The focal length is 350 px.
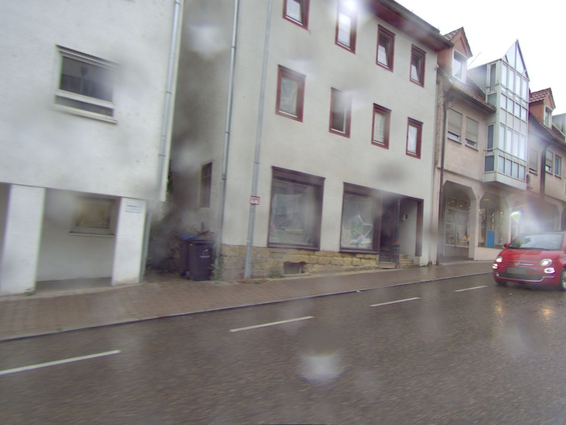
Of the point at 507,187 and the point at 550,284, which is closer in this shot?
the point at 550,284

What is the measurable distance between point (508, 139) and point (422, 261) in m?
7.93

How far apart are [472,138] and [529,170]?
19.6ft

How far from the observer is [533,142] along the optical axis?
62.9ft

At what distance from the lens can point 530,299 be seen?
8803 mm

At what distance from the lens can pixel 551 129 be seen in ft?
71.0

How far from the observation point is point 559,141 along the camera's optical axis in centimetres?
2019

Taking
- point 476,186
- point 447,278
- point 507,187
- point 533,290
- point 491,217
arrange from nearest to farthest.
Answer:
point 533,290, point 447,278, point 476,186, point 507,187, point 491,217

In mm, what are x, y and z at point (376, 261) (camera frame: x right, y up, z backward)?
(3258, -1644, -11987)

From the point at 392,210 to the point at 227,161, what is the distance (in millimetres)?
6835

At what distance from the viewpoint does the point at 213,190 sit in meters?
9.77

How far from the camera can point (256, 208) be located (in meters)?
9.25

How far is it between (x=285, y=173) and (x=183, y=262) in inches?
143

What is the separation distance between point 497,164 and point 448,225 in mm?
5165

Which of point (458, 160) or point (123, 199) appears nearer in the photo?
point (123, 199)

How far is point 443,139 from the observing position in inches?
564

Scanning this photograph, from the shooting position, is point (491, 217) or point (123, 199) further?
point (491, 217)

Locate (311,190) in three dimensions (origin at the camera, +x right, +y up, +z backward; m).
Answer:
(0.88, 0.66, -10.90)

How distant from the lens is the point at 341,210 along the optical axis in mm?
11240

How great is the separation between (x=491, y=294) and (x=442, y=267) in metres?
3.39

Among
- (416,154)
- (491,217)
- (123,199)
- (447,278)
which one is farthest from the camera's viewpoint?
(491,217)

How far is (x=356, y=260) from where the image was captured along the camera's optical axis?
1149 cm

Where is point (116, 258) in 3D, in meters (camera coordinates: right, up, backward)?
(-3.66, -0.97, -7.79)
